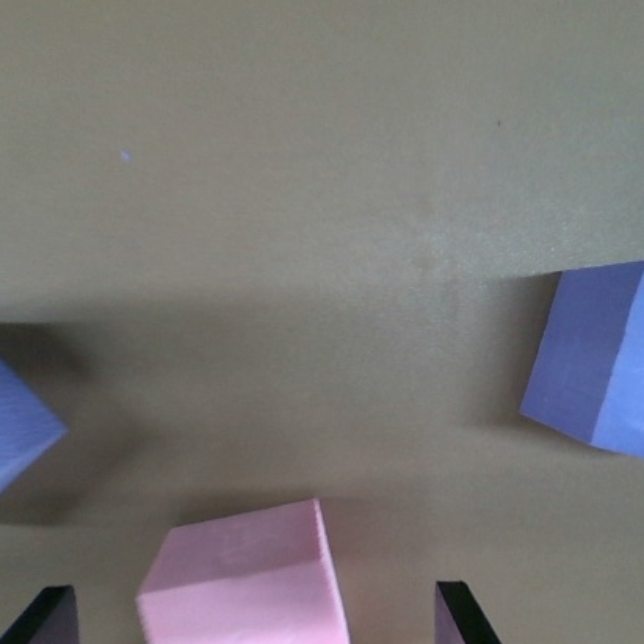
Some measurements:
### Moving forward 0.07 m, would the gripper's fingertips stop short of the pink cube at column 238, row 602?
no

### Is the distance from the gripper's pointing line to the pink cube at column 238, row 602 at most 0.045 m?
yes

